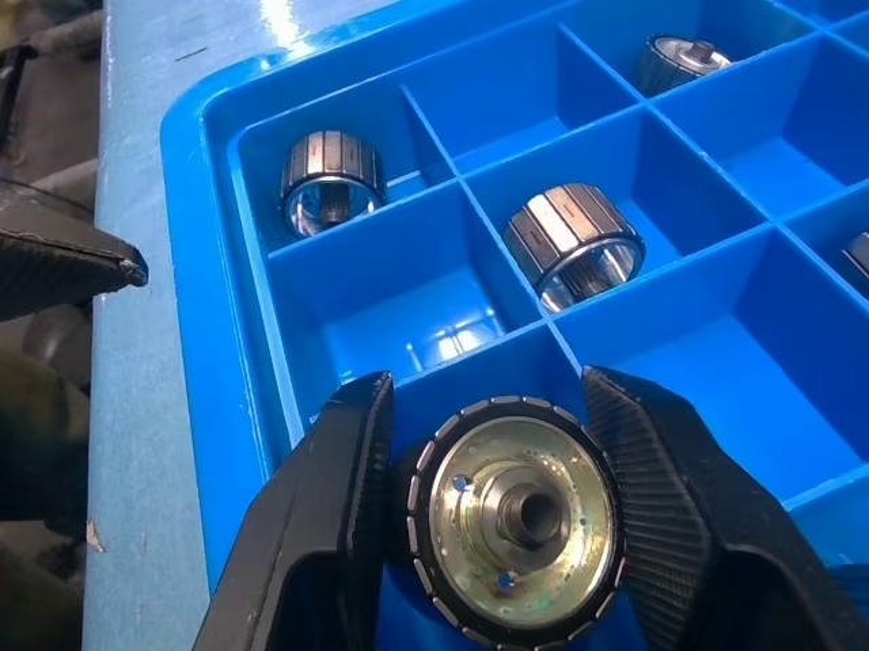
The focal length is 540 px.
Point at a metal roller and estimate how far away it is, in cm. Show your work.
Pixel: (333, 170)
Edges: (283, 195), (377, 158)
Apparent size = √((377 − 283)² + (195 − 158)²) = 101 px
True size ≈ 3.3 cm
Distance = focal length × true size ÷ apparent size = 540 × 3.3 ÷ 101 = 17.6 cm
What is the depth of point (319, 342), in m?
0.160
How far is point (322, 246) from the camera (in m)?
0.143
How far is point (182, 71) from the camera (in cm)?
28.9
